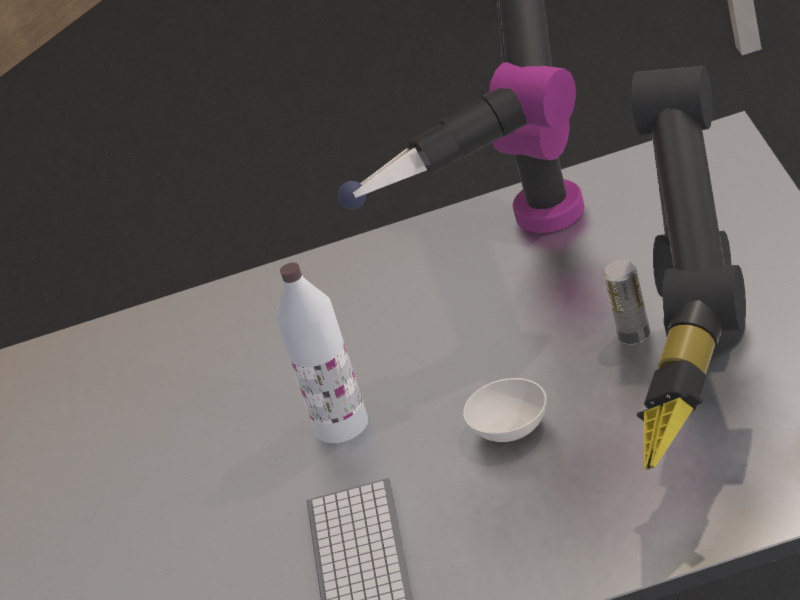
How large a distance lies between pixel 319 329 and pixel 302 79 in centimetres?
289.7

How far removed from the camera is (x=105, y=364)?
12.729 feet

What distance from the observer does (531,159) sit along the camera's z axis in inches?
150.22

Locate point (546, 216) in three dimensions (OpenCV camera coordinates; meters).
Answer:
(0.249, -0.142, 3.856)

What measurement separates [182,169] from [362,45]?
669 mm

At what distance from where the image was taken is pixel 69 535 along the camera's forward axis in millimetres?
3531

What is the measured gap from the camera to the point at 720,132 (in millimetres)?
3997

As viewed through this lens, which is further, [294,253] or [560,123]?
[294,253]

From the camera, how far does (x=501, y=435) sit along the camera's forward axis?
3412 mm

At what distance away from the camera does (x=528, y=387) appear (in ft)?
11.473

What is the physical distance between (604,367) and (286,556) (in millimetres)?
588

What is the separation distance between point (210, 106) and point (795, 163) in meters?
1.721

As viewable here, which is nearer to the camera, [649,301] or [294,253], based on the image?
[649,301]

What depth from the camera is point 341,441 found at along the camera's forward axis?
355.4cm

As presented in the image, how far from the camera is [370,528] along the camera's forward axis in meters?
3.347

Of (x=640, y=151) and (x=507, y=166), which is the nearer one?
(x=640, y=151)

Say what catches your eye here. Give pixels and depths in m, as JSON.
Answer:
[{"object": "can", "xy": [626, 302], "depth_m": 3.521}, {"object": "keyboard", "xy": [359, 544], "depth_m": 3.325}]

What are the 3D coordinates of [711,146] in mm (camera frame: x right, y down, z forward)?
(545, -268, 3968)
